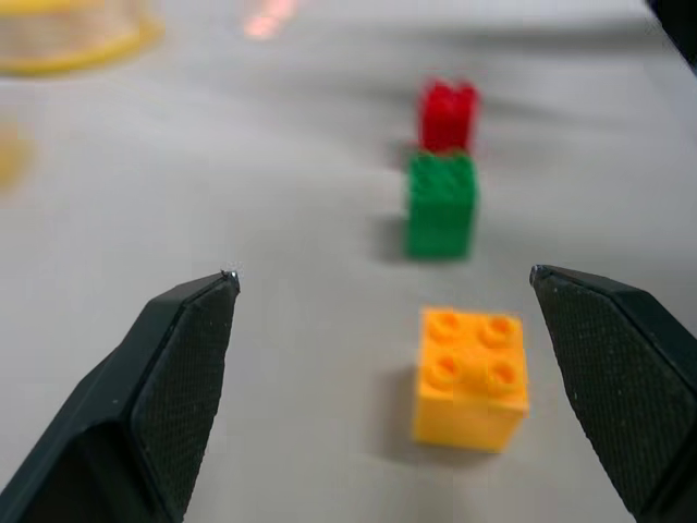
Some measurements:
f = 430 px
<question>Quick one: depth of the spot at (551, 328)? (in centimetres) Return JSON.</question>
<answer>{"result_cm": 9.7}</answer>
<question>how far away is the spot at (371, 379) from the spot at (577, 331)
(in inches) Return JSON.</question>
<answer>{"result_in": 3.2}</answer>
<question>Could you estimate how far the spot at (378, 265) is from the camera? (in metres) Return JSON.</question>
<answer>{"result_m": 0.189}</answer>
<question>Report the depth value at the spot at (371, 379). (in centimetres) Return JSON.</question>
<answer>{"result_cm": 15.1}</answer>
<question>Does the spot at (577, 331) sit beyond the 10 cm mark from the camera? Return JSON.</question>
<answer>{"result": false}</answer>
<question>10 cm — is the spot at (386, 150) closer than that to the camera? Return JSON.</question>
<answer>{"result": false}</answer>
